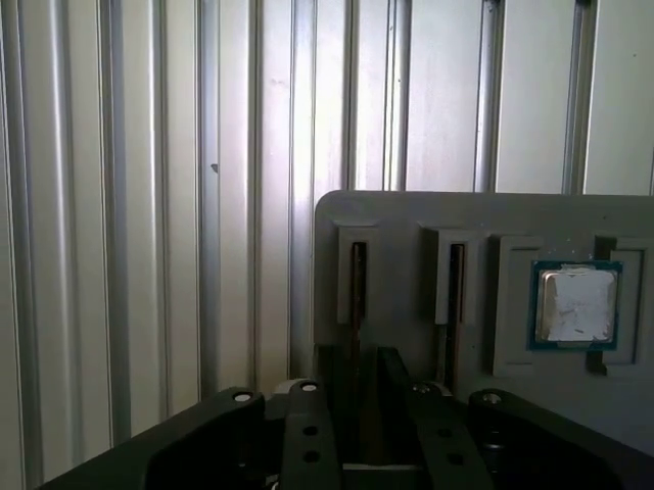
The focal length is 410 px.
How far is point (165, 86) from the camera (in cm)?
16.8
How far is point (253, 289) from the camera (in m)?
0.176
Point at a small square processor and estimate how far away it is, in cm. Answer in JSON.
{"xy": [573, 293], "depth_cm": 15.8}
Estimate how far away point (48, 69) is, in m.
0.166
